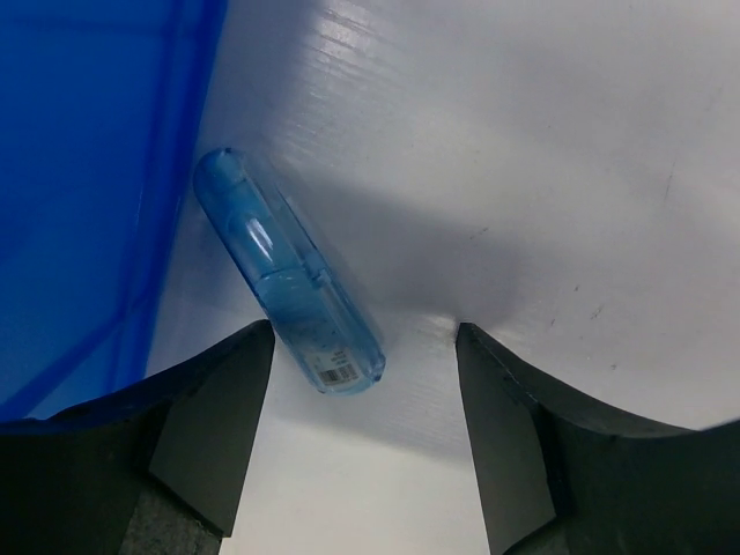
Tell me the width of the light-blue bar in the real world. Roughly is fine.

About 2 cm

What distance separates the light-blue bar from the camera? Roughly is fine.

About 13 cm

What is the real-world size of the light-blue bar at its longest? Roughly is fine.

About 9 cm

